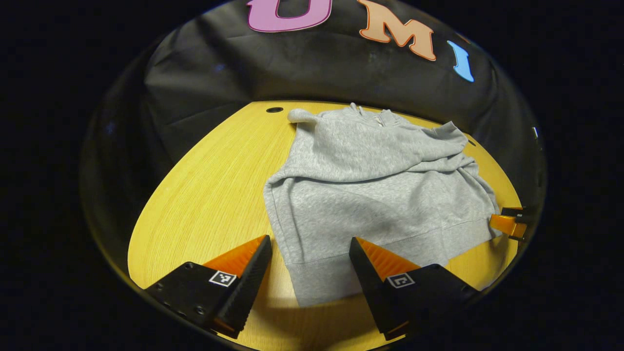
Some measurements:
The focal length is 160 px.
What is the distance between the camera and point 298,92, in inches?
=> approximately 19.1 in
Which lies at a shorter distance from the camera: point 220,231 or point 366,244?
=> point 366,244
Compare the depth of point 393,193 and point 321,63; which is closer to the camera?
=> point 393,193
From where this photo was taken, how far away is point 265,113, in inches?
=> approximately 16.4 in
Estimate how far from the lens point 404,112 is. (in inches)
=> approximately 19.2 in
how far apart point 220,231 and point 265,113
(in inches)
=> approximately 15.5 in
